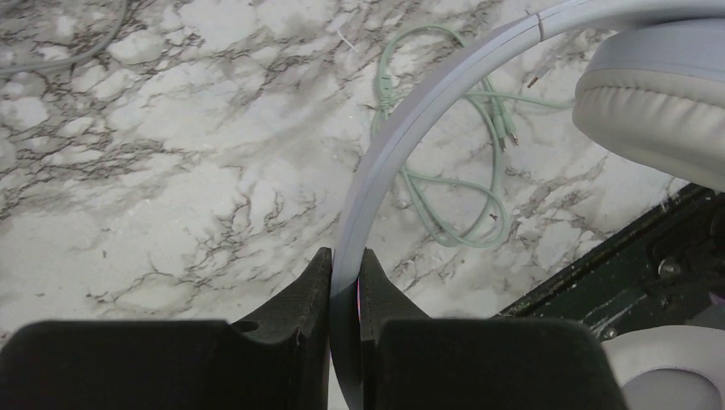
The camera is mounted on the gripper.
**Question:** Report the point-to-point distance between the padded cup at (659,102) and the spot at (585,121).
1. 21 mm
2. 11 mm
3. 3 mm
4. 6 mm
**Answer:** 1

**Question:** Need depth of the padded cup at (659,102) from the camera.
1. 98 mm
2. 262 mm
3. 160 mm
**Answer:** 1

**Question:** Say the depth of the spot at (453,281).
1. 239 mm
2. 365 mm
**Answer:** 2

